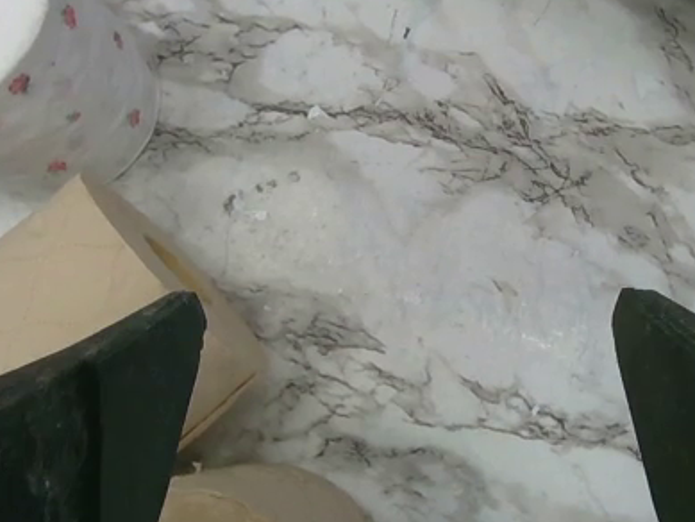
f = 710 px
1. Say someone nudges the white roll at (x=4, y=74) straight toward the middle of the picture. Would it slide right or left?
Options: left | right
right
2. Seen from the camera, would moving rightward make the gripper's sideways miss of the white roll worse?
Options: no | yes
yes
